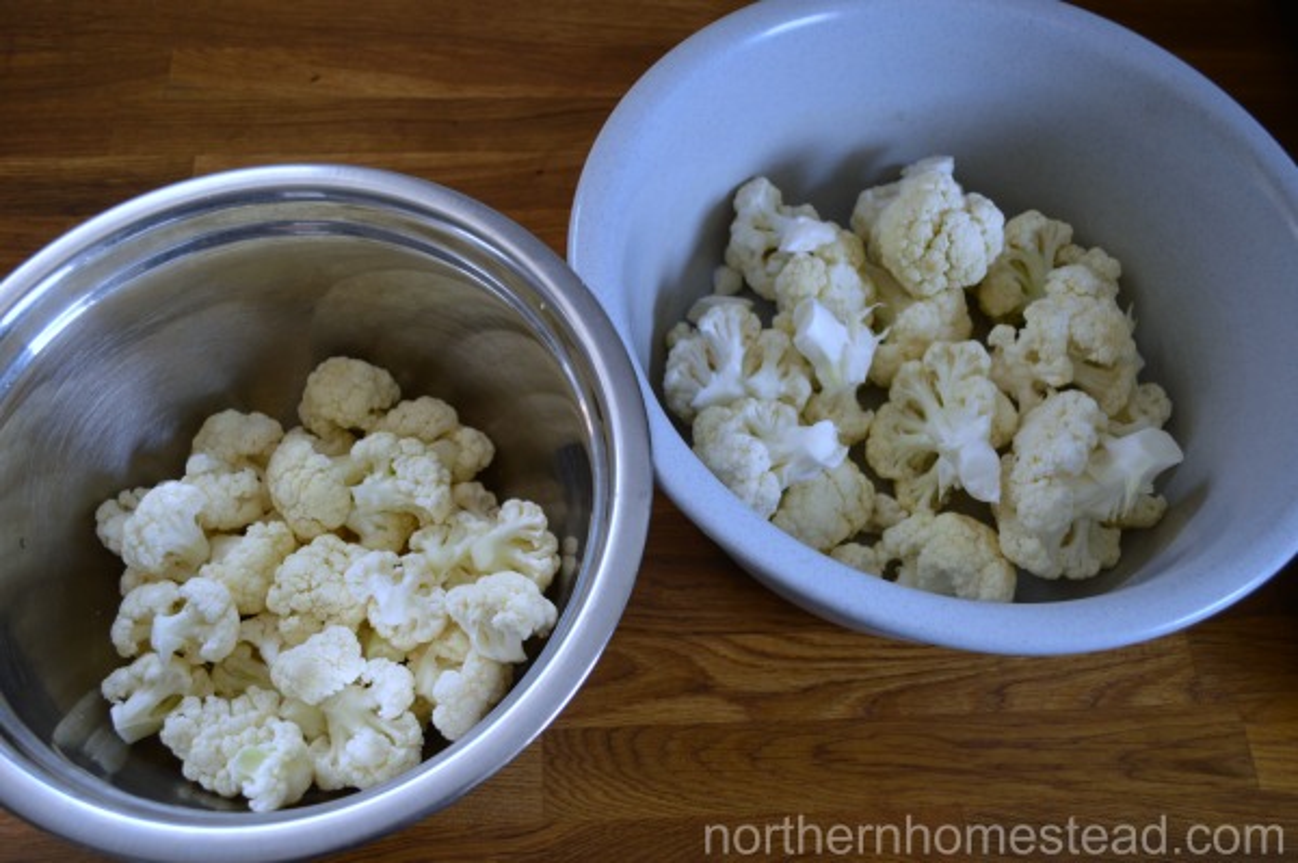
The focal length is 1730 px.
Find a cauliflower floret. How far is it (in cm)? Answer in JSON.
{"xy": [1078, 487], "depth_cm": 57.4}
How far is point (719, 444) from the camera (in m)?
0.566
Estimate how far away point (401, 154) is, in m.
0.689
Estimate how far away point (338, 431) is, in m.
0.592
